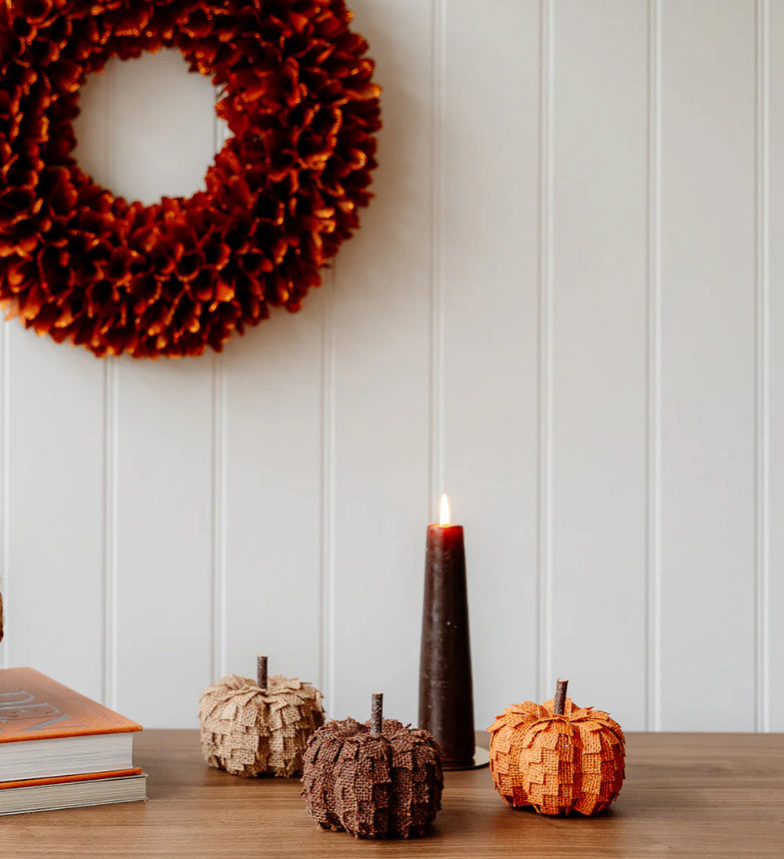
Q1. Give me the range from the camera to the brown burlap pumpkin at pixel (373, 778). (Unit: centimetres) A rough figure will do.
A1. The brown burlap pumpkin at pixel (373, 778) sits about 106 centimetres away.

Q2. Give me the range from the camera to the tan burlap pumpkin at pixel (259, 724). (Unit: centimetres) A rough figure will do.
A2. The tan burlap pumpkin at pixel (259, 724) sits about 119 centimetres away.

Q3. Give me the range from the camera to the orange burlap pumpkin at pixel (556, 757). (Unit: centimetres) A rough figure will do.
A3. The orange burlap pumpkin at pixel (556, 757) sits about 110 centimetres away.

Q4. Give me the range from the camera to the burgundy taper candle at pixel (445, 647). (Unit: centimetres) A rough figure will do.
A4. The burgundy taper candle at pixel (445, 647) sits about 125 centimetres away.

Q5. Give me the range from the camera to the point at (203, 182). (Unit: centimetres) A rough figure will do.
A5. The point at (203, 182) sits about 144 centimetres away.

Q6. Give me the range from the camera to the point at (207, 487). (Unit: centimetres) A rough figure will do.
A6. The point at (207, 487) sits about 145 centimetres away.

